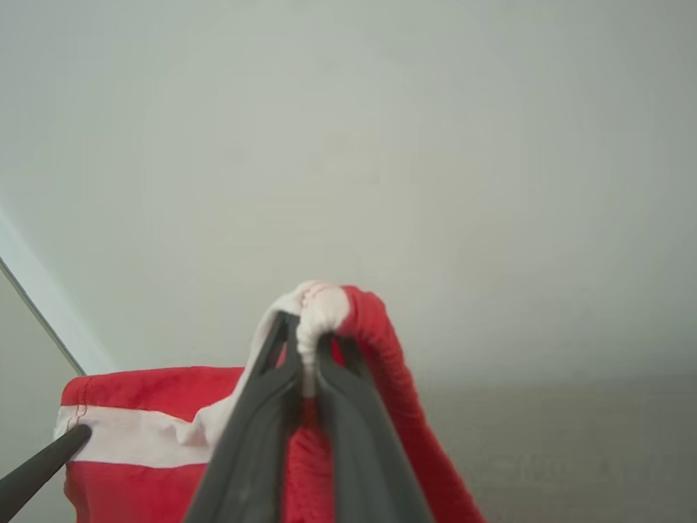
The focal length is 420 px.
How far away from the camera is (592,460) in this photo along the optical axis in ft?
0.868

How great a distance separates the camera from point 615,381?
1.037ft

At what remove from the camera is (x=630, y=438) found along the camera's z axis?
267 millimetres

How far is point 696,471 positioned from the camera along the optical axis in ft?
0.767

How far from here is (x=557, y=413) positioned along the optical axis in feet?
1.011

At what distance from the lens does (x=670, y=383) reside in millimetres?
294

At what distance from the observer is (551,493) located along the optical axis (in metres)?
0.256

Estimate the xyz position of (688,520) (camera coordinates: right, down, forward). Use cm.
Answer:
(17.9, 13.6, 21.4)

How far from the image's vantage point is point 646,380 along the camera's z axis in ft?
1.001

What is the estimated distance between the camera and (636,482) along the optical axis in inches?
9.51
